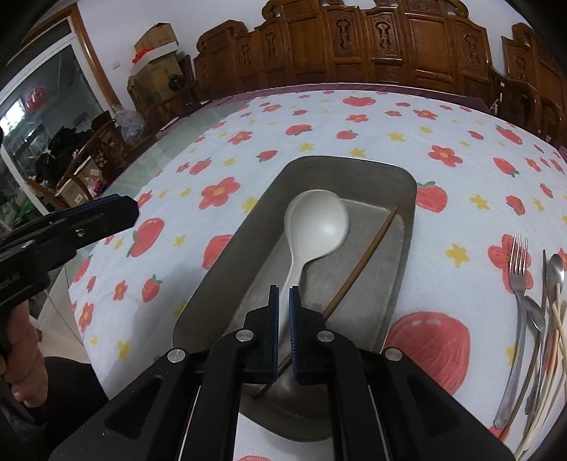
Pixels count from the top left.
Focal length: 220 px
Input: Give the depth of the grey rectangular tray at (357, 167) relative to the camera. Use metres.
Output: 0.185 m.
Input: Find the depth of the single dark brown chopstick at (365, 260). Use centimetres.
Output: 17.6 cm.
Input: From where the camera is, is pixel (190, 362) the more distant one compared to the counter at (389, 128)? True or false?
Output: False.
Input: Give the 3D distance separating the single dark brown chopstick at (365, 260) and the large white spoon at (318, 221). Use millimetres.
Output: 53 mm.
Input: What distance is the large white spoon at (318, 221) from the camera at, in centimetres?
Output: 18.7 cm.
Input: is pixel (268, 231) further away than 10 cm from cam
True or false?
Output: True.
